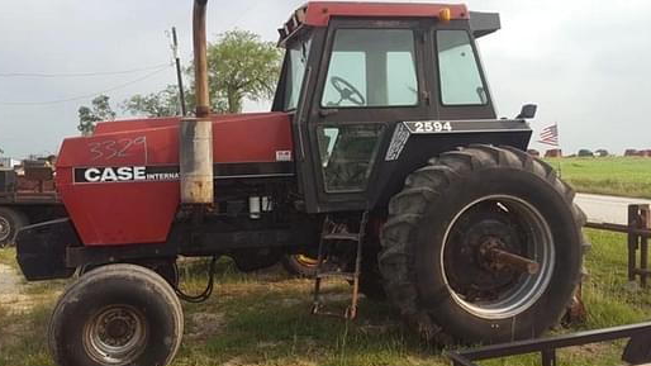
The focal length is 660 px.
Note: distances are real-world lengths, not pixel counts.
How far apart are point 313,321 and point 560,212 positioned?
7.34 feet

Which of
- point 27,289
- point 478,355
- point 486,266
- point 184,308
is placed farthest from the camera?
point 27,289

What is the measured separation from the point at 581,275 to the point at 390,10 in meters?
2.56

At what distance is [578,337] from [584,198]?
27450mm

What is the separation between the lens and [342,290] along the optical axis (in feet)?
23.7

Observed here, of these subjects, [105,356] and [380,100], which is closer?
[105,356]

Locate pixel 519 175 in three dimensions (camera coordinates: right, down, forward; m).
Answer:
(1.47, -0.06, 5.06)

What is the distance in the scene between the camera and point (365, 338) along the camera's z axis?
5.32 meters

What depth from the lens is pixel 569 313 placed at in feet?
18.6

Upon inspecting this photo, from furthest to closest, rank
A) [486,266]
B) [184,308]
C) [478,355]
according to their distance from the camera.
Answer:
[184,308]
[486,266]
[478,355]

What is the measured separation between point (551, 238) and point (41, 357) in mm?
3981

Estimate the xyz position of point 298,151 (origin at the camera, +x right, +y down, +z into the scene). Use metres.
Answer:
(-0.21, -0.24, 5.12)

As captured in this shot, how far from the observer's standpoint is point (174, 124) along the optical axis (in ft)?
17.2

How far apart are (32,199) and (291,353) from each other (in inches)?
382

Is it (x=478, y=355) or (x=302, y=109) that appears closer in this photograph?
(x=478, y=355)

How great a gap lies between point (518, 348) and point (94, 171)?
3.43 metres

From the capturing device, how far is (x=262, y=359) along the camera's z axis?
495cm

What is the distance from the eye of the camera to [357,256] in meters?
5.08

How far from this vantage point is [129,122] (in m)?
5.52

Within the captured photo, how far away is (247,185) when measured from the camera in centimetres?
534

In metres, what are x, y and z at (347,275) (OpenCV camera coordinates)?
(0.17, 0.69, 5.02)

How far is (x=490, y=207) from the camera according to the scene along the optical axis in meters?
5.28

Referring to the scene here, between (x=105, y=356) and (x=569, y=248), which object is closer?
(x=105, y=356)
